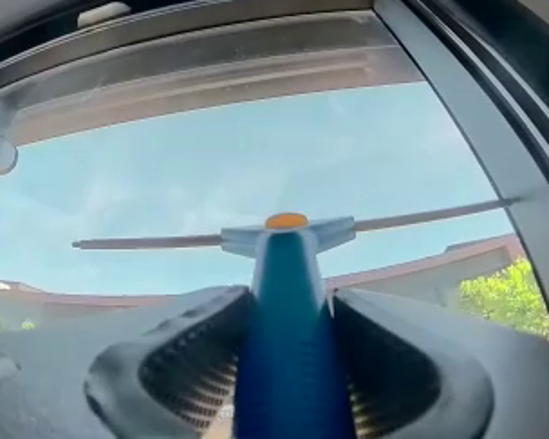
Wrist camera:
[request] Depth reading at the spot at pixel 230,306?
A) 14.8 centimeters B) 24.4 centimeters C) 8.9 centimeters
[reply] C
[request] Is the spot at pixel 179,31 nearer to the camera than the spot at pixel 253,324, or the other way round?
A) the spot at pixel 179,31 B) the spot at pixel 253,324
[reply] B
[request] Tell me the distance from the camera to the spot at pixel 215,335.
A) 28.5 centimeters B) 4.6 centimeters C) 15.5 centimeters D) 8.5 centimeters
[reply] D
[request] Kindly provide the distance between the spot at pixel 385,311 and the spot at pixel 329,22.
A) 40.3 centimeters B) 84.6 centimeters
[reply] A
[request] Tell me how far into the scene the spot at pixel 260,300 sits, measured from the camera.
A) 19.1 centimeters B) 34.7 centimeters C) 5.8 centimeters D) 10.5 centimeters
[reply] D
